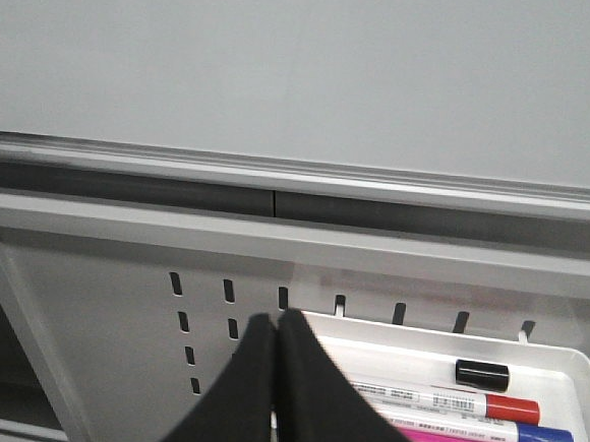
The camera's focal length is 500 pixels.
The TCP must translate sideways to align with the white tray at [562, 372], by 182 millimetres right.
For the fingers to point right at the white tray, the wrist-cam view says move down.
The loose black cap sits 256 millimetres from the gripper's fingertips.
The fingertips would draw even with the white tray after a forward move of 165 millimetres.
